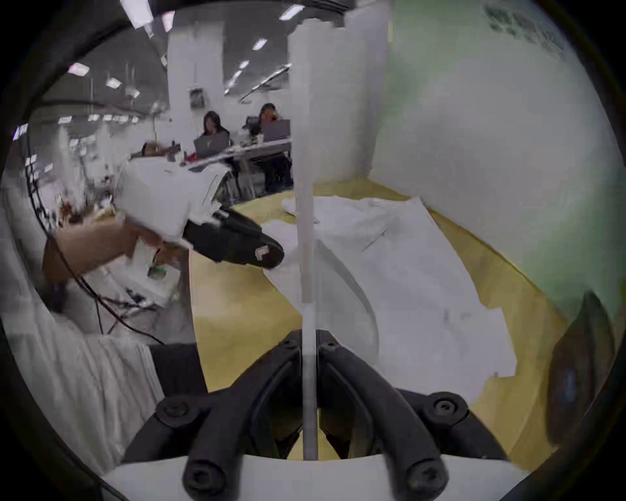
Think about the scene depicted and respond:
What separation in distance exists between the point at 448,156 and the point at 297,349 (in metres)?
0.651

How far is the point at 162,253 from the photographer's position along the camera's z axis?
19.4 centimetres

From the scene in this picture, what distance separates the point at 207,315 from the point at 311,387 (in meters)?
0.277

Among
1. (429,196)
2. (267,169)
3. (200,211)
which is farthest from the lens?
(267,169)

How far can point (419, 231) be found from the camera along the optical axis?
0.418 meters

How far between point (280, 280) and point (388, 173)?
59.7 cm

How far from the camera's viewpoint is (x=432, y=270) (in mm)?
321

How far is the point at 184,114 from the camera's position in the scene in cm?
208.2

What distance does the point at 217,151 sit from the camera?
4.529 ft

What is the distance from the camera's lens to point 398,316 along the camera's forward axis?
246 mm

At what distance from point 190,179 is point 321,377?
0.214 metres

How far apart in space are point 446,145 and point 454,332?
1.766 feet

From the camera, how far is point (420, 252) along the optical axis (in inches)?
14.27

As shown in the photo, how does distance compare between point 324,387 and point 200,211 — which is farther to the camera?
point 200,211

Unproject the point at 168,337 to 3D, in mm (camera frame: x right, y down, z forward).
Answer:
(-956, 571, 892)

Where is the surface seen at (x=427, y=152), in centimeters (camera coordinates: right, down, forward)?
(38.1, -32.9, 48.5)

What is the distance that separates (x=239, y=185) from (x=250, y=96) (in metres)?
2.208

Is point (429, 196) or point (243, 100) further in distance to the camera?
point (243, 100)

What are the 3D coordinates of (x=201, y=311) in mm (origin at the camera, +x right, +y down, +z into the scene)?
(-199, 109, 283)

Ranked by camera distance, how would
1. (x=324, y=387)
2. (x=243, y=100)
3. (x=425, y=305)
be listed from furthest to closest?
(x=243, y=100) > (x=425, y=305) > (x=324, y=387)

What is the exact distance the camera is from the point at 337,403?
64mm

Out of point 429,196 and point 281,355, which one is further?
point 429,196

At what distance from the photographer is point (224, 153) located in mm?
1401
